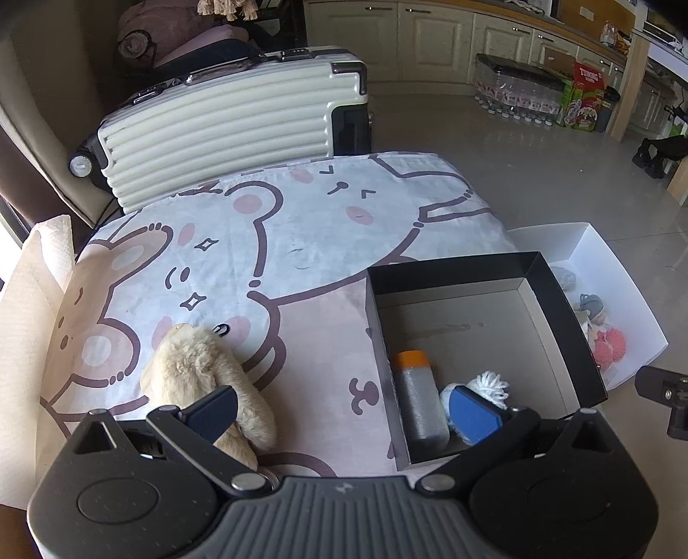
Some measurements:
### Does the gap between the lens and the orange-capped bottle located at (x=419, y=396) exceed 41 cm? (yes/no)
No.

### Is the plush toy located at (x=207, y=374) more distant from the camera than 53 cm? (yes/no)
No.

### Please report the distance between the lens and the white yarn ball located at (x=490, y=385).
25.2 cm.

### Compare pixel (x=183, y=69) with the black box located at (x=456, y=275): which one is closer to the camera?
The black box located at (x=456, y=275).

### Where along the depth axis is pixel (x=105, y=182), counting from the camera?
45.9 cm.

### Between the white yarn ball located at (x=490, y=385) and pixel (x=129, y=93), what's the distance?
89.3 cm.

